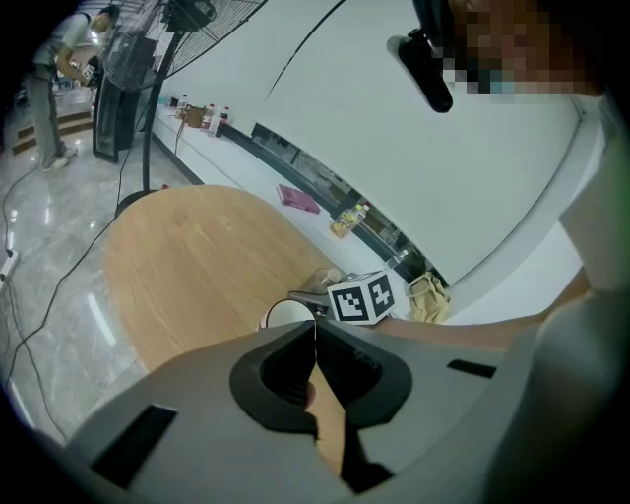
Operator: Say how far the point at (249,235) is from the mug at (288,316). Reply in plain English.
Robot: About 25.6 cm apart.
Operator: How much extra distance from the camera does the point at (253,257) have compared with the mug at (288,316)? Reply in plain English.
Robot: My estimate is 13.2 cm.
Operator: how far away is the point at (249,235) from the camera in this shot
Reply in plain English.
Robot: Estimated at 37.5 cm.
